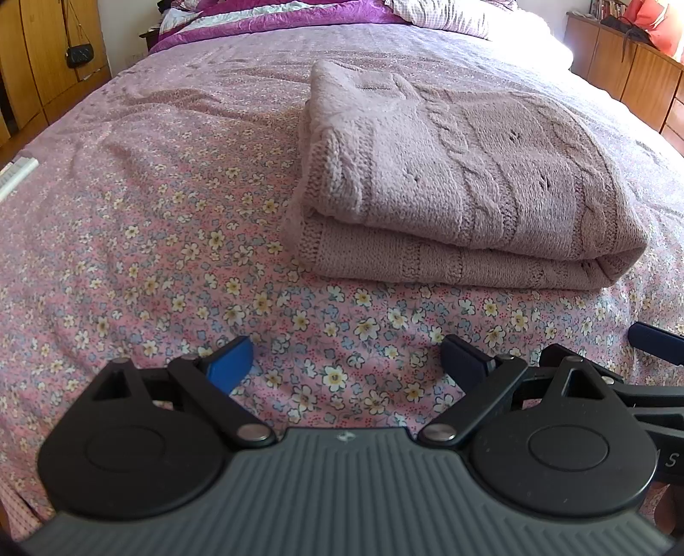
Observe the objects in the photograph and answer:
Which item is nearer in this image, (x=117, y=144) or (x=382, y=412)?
(x=382, y=412)

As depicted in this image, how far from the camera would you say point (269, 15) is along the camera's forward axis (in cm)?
91.6

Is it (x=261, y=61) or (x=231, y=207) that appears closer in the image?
(x=231, y=207)

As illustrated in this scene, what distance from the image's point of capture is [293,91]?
342mm

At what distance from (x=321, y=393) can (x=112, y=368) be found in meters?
0.086

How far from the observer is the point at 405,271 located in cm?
14.8

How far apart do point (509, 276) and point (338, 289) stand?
9.2 centimetres

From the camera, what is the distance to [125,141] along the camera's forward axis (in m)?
0.267

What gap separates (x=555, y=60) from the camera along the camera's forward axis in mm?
995

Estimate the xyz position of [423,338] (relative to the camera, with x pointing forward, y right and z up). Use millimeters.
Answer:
(145, 37, -36)

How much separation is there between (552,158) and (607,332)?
0.116 metres

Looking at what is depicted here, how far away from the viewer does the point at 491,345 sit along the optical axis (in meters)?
0.147

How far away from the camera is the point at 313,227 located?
13.7 centimetres

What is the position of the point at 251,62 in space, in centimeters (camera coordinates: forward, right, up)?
(50.6, -18.3, 38.6)

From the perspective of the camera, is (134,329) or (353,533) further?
(134,329)

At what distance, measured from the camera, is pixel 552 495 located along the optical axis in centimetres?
3.6

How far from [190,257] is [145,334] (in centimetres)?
5.2
